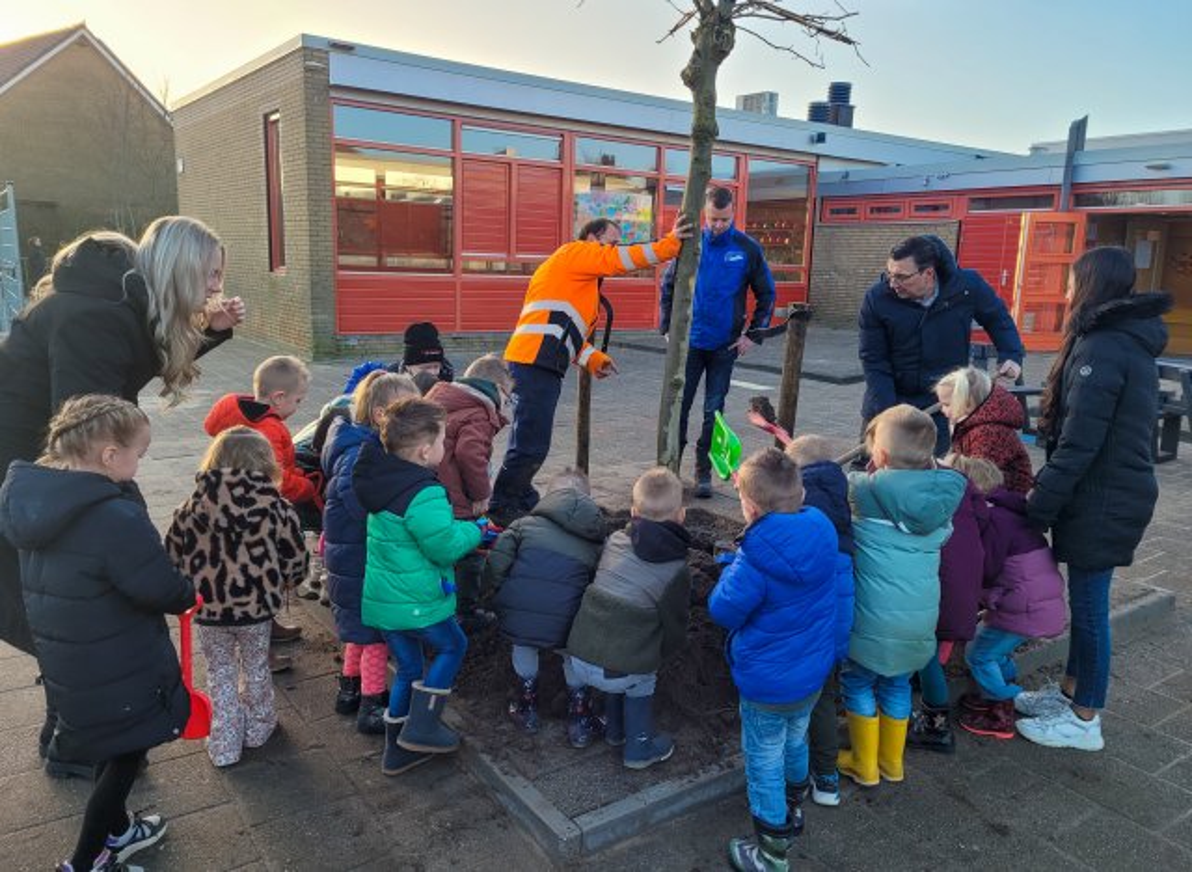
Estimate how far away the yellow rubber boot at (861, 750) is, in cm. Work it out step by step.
Endpoints: (859, 714), (860, 785)
True span ≈ 25.6 cm
Apparent span = sqrt((860 - 859)^2 + (785 - 714)^2) = 71 px
Focal length ≈ 880 px
Distance from the camera = focal length * true span / apparent span = 880 * 25.6 / 71 = 317.3 cm
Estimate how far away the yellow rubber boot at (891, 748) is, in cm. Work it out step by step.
Endpoints: (893, 718), (891, 782)
True span ≈ 23.6 cm
Apparent span = sqrt((893 - 891)^2 + (782 - 718)^2) = 64 px
Distance from the camera = focal length * true span / apparent span = 880 * 23.6 / 64 = 324.5 cm
